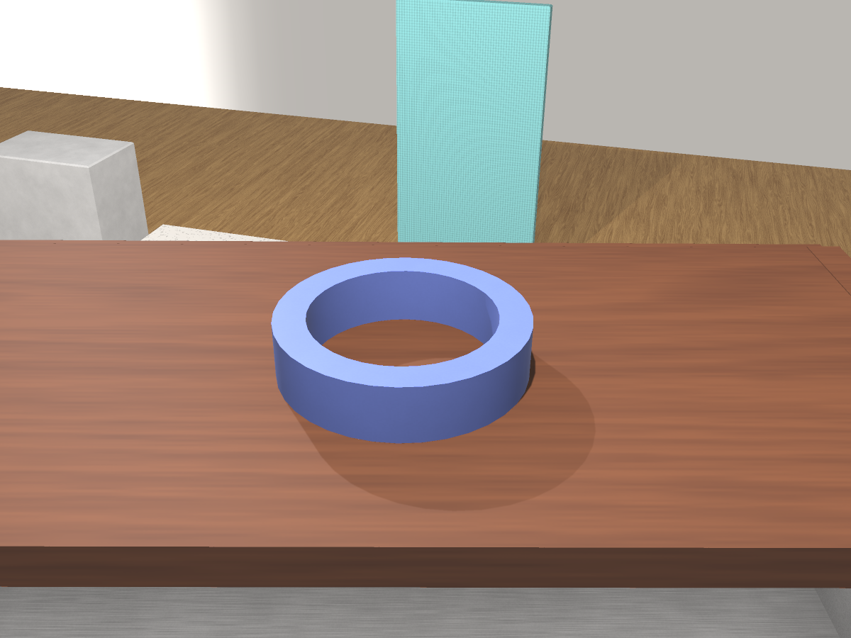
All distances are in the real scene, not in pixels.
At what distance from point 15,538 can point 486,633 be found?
20.3 centimetres

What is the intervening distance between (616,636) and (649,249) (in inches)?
7.57

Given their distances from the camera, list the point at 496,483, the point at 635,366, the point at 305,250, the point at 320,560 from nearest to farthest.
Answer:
the point at 320,560
the point at 496,483
the point at 635,366
the point at 305,250

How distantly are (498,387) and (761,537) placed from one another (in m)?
0.100

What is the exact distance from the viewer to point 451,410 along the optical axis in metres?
0.309

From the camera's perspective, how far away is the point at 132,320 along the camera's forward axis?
387 millimetres

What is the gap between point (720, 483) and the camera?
0.969 ft

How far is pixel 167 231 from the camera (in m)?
1.382

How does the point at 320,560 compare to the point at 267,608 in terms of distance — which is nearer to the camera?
the point at 320,560

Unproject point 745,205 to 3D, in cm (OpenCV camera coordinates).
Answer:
(134.3, -47.4, 368.2)

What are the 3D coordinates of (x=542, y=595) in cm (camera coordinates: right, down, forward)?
(5.4, 12.7, 40.3)

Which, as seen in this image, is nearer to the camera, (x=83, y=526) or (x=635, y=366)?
(x=83, y=526)

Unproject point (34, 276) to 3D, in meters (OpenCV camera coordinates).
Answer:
(-0.188, -0.021, 0.423)

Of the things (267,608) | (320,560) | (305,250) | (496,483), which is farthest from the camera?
(305,250)

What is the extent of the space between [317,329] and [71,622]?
17.2cm

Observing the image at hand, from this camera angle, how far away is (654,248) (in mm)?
457

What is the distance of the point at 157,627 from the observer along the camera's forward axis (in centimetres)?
38.5

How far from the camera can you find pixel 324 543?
10.59 inches

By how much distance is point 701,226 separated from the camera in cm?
349.1

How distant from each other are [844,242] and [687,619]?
11.030 feet

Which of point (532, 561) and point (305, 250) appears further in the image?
point (305, 250)

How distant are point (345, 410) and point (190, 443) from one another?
2.22 inches

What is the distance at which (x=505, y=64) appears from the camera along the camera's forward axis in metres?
2.660
